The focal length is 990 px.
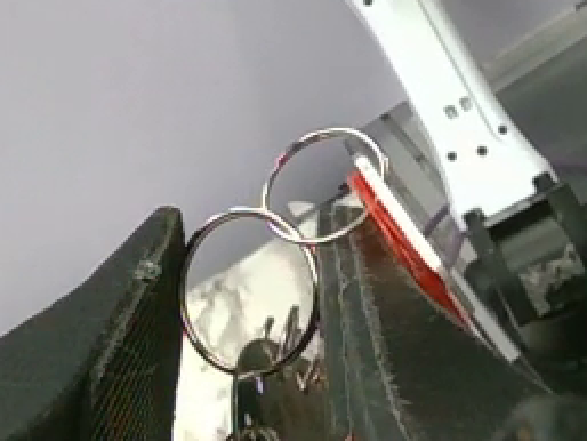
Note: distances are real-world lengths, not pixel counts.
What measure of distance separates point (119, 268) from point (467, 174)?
0.496 m

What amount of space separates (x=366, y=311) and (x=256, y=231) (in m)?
0.811

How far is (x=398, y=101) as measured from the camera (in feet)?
3.023

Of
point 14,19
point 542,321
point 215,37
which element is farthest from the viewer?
point 215,37

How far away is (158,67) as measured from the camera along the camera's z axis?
0.816m

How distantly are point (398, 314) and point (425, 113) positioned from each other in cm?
50.7

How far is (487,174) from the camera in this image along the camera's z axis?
1.943ft

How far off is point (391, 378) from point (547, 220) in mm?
521

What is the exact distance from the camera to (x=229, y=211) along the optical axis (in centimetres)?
87.1

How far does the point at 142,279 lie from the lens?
0.361 ft

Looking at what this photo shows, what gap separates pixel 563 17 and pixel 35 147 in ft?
1.620

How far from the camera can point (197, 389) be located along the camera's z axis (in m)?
0.813

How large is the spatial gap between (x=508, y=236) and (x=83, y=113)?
38.9cm

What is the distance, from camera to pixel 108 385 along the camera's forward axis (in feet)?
0.287

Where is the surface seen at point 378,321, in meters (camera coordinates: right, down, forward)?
(0.008, 0.010, 0.099)

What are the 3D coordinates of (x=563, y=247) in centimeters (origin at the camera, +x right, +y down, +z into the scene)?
(15.8, 1.5, 58.5)

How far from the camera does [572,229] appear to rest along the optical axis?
584 millimetres

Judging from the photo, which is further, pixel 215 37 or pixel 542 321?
pixel 215 37

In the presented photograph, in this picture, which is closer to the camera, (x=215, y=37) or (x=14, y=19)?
(x=14, y=19)

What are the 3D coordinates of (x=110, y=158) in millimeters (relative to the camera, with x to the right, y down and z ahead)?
(-157, -54, 850)

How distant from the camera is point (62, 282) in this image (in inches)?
35.62

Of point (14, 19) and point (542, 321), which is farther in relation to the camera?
point (14, 19)

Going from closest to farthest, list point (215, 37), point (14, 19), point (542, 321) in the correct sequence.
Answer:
1. point (542, 321)
2. point (14, 19)
3. point (215, 37)
